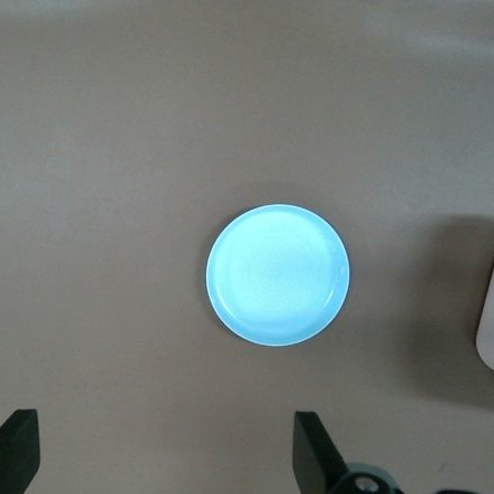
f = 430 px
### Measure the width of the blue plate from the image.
18.7 centimetres

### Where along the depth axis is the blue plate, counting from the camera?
57.2 centimetres

